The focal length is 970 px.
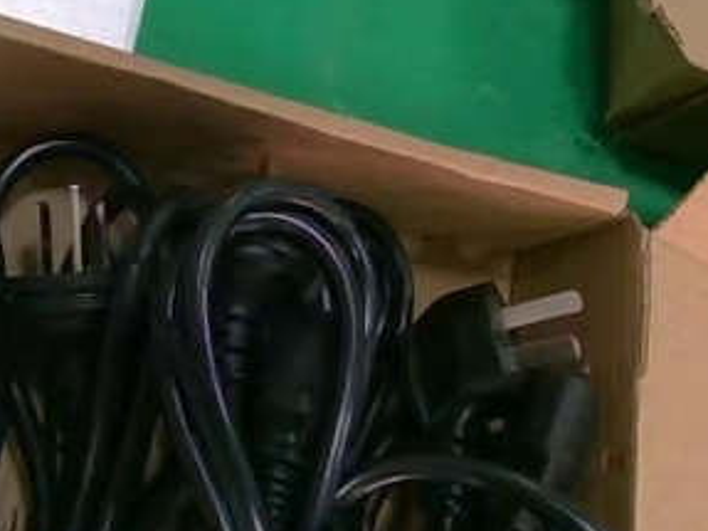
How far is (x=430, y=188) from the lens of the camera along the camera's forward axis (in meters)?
0.261

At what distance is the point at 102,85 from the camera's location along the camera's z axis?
0.712ft

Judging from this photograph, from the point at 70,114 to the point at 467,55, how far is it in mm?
150

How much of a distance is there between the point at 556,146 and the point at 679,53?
5.1 centimetres

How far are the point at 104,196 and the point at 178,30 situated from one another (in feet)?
0.207

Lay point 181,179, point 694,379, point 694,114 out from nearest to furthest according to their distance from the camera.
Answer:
1. point 181,179
2. point 694,379
3. point 694,114

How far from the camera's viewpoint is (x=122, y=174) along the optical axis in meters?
0.245

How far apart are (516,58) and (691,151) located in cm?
6.7

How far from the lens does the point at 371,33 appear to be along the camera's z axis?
1.027 feet

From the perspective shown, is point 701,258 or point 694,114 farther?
point 694,114

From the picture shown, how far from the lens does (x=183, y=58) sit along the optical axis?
0.281m

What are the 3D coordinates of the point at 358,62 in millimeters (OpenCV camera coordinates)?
(1, -65, 309)

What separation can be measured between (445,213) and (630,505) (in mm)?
87

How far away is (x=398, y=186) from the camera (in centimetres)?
26.0

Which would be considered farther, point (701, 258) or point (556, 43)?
point (556, 43)

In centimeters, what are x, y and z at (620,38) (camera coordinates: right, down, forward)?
(8.7, -7.6, 33.2)

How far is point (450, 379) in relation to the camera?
26.3 cm

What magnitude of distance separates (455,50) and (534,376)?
11.9 cm

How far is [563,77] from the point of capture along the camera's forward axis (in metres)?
0.346

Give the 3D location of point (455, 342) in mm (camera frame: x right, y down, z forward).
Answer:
(26, 20, 267)

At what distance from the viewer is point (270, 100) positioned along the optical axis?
22.8 cm

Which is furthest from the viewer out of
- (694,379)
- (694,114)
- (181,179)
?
(694,114)

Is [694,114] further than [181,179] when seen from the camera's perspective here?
Yes
